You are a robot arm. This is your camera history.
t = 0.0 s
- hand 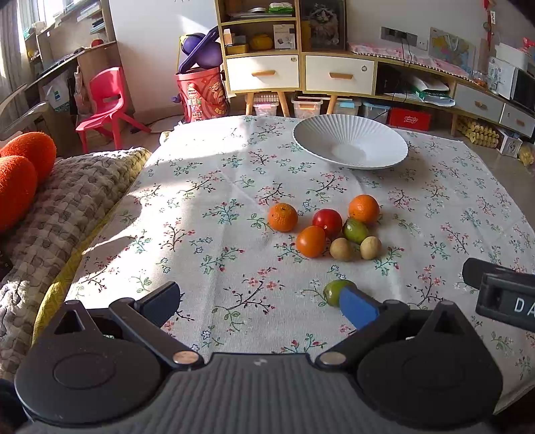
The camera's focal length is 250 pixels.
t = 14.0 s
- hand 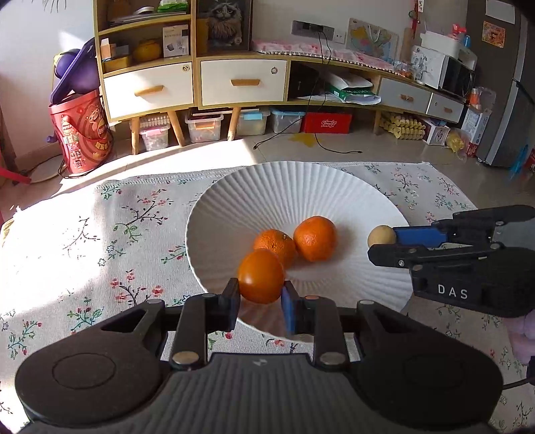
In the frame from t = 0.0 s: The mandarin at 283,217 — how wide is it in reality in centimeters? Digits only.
3.8
